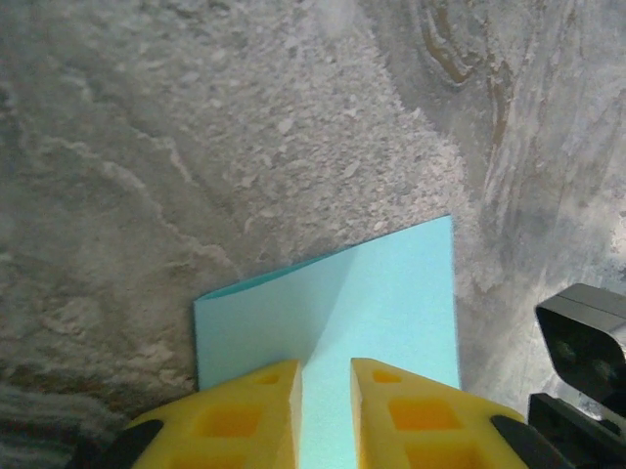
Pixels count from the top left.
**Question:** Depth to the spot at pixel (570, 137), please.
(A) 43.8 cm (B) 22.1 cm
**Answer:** B

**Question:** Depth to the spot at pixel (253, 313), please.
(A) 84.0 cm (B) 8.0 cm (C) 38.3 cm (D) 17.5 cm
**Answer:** B

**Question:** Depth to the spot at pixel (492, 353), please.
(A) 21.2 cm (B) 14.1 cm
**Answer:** A

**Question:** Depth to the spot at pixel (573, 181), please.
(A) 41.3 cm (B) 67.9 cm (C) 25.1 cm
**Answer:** C

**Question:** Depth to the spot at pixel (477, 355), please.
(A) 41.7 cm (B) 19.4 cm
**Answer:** B

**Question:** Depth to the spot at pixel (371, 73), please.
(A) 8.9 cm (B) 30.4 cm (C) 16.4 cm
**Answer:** A

